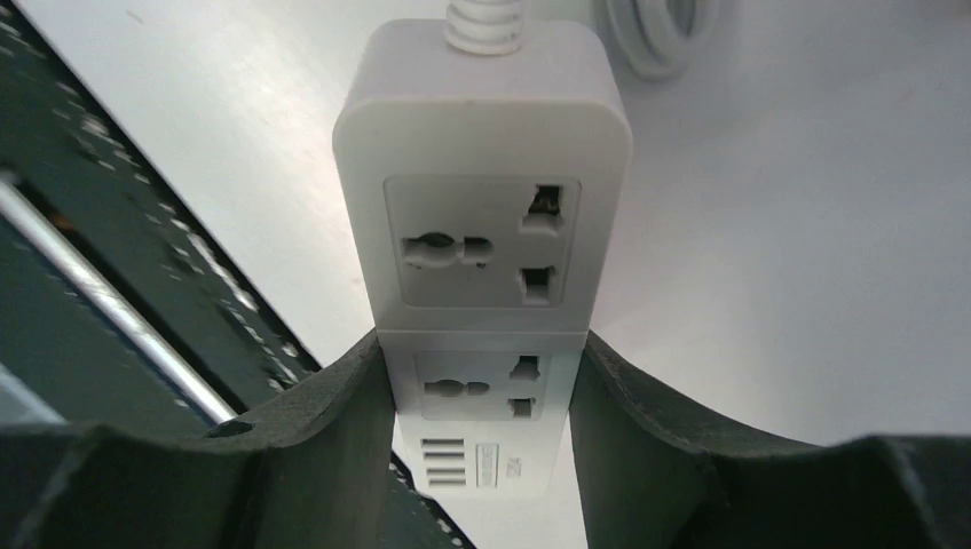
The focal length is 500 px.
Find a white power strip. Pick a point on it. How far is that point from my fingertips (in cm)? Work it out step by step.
Where the fingertips would meet: at (484, 330), depth: about 14.9 cm
White power strip: at (483, 140), depth: about 7.8 cm
Forward = object depth - fingertip depth = 7.8 - 14.9 = -7.1 cm
Right of the fingertips: about 0.1 cm
Down from the fingertips: about -3.8 cm
Straight-line distance = sqrt(forward^2 + right^2 + down^2) = sqrt((-7.1)^2 + 0.1^2 + (-3.8)^2) = 8.1 cm
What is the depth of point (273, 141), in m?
0.184
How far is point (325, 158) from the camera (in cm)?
18.7
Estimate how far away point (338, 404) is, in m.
0.087
